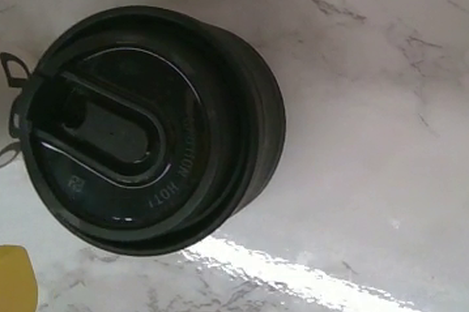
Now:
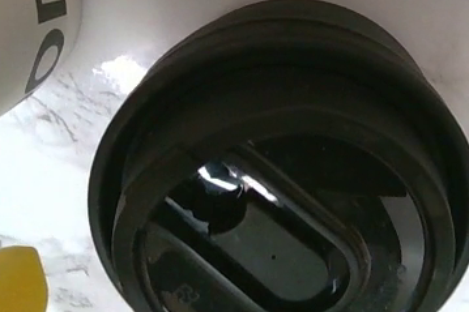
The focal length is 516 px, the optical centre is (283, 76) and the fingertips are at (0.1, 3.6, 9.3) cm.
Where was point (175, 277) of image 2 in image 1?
[66, 171]
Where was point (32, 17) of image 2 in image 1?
[2, 81]
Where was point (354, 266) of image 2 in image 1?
[159, 125]
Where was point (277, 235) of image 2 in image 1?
[110, 118]
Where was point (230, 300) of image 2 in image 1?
[100, 176]
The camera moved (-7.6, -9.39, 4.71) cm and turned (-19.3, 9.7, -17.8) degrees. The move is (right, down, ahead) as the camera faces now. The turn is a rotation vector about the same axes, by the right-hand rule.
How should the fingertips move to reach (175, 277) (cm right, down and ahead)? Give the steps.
Match in image 1: (66, 171)
Lens distortion: small
With the camera's turn undone = (66, 171) rotated by (19.3, -9.7, 17.8) degrees = (-43, -96)
Shift in y = -96 - 277 = -373 px
Pixels from centre = -96 - 76 = -172 px
Depth = (focal length × move down - pixels from centre × move ahead) / shift = (516 × (-9.39) - (-172) × 4.71) / (-373) = (-4845.24 - (-810.12)) / (-373) = -4035.12 / (-373) = 10.8 cm
Right of the camera = (x - centre x) × depth / focal length = (175 - 283) × 10.8 / 516 = -2.3 cm
Down from the camera = (y - centre y) × depth / focal length = (277 - 76) × 10.8 / 516 = 4.2 cm
From the fingertips = (right, down, depth) - fingertips = (-2.3, 4.2, 10.8) - (0.1, 3.6, 9.3) = (-2.4, 0.6, 1.5) cm
Between the fingers? maybe
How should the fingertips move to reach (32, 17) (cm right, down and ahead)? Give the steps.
Match in image 1: (2, 81)
Lens distortion: small
With the camera's turn undone = (2, 81) rotated by (19.3, -9.7, 17.8) degrees = (-112, -232)
Shift in y = -232 - 17 = -249 px
Pixels from centre = -232 - 76 = -308 px
Depth = (focal length × move down - pixels from centre × move ahead) / shift = (516 × (-9.39) - (-308) × 4.71) / (-249) = (-4845.24 - (-1450.68)) / (-249) = -3394.56 / (-249) = 13.6 cm
Right of the camera = (x - centre x) × depth / focal length = (32 - 283) × 13.6 / 516 = -6.6 cm
Down from the camera = (y - centre y) × depth / focal length = (17 - 76) × 13.6 / 516 = -1.6 cm
From the fingertips = (right, down, depth) - fingertips = (-6.6, -1.6, 13.6) - (0.1, 3.6, 9.3) = (-6.7, -5.2, 4.3) cm
Between the fingers? no
